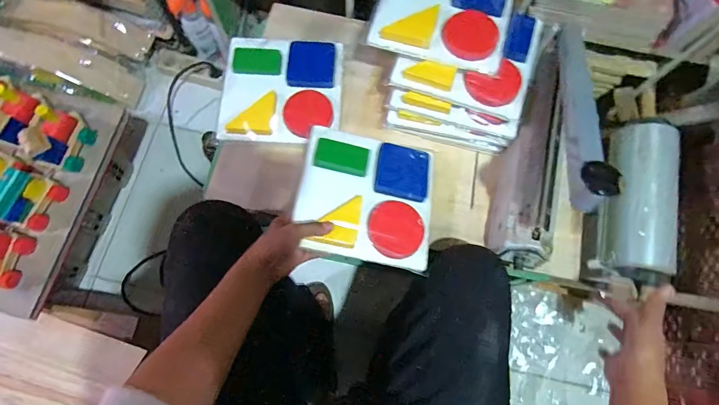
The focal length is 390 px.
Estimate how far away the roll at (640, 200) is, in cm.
75.4
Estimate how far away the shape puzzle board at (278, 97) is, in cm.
66.9
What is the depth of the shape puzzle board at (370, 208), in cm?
58.2
